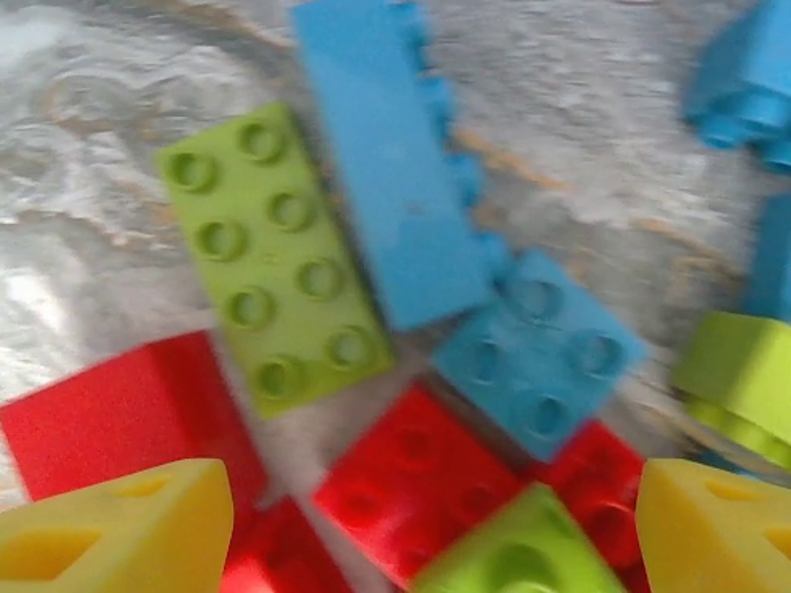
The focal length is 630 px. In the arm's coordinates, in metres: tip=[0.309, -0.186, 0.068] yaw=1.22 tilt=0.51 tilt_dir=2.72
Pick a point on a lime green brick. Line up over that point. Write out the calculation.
Lime green brick: at (521, 590)
Spot straight below the gripper: (428, 447)
Error right in the image ≈ 0.016 m
Error up in the image ≈ -0.022 m
Image right, in the arm's axes = (cos(yaw), sin(yaw)) = (cos(1.22), sin(1.22)) = (0.344, 0.939)
Image up, in the arm's axes = (-sin(yaw), cos(yaw)) = (-0.939, 0.344)
Move = error right × image right + error up × image up = 0.016 × (0.344, 0.939) + (-0.022) × (-0.939, 0.344) = (0.026, 0.007) m
New position = tip + move = (0.309, -0.186) + (0.026, 0.007) = (0.335, -0.179) m
Length of the move = √(0.026² + 0.007²) = 0.027 m
Lined up to begin with (within 0.02 m)? 0.027 ≥ 0.02, so no
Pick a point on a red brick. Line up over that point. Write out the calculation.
Red brick: at (417, 489)
Spot straight below the gripper: (428, 447)
Error right in the image ≈ -0.001 m
Error up in the image ≈ -0.008 m
Image right, in the arm's axes = (cos(yaw), sin(yaw)) = (cos(1.22), sin(1.22)) = (0.344, 0.939)
Image up, in the arm's axes = (-sin(yaw), cos(yaw)) = (-0.939, 0.344)
Move = error right × image right + error up × image up = -0.001 × (0.344, 0.939) + (-0.008) × (-0.939, 0.344) = (0.007, -0.004) m
New position = tip + move = (0.309, -0.186) + (0.007, -0.004) = (0.316, -0.190) m
Length of the move = √(0.007² + (-0.004)²) = 0.008 m
Lined up to begin with (within 0.02 m)? 0.008 < 0.02, so yes
